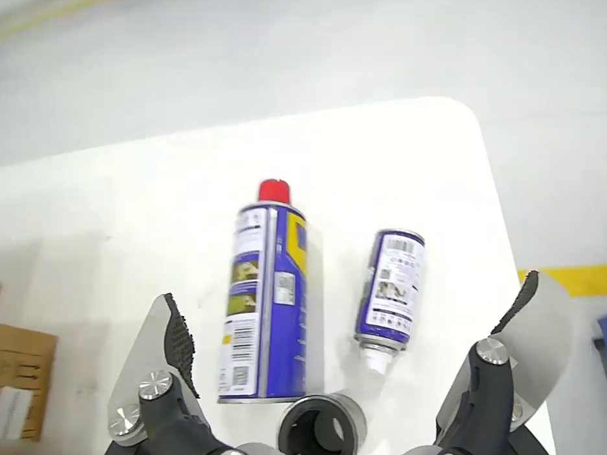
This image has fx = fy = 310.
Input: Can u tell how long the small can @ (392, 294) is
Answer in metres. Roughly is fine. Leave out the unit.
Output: 0.11
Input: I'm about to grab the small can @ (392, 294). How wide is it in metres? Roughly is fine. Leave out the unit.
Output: 0.04
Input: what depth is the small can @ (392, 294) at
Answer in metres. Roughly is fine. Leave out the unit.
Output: 0.24
